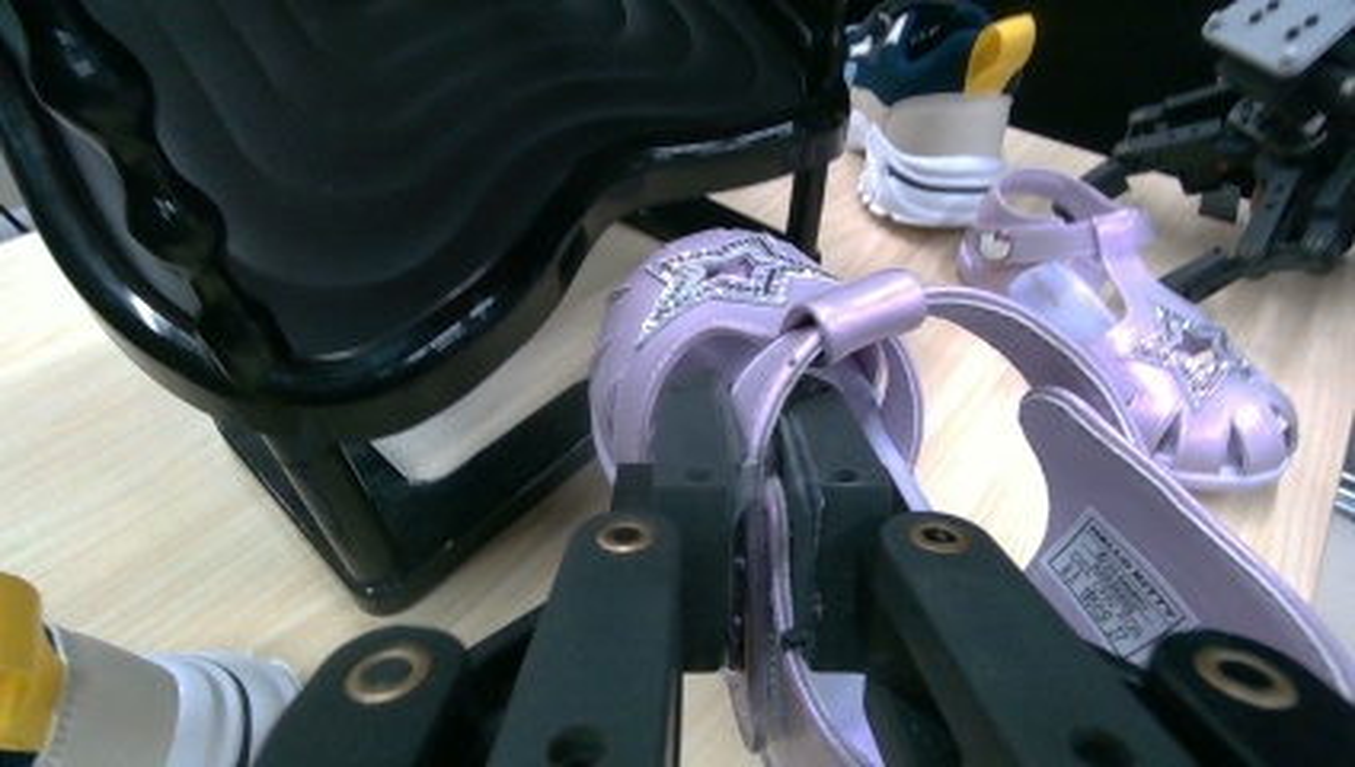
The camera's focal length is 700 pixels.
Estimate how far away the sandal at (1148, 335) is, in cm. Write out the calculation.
True span ~ 16.5 cm
Edge pixels: (990, 188), (1287, 465)
Span in the image = sqrt((1287 - 990)**2 + (465 - 188)**2) = 406 px
Depth = focal length * true span / span in the image = 700 * 16.5 / 406 = 28.4 cm
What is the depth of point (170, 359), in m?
0.164
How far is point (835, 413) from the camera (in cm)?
9.5
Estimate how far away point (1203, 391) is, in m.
0.264
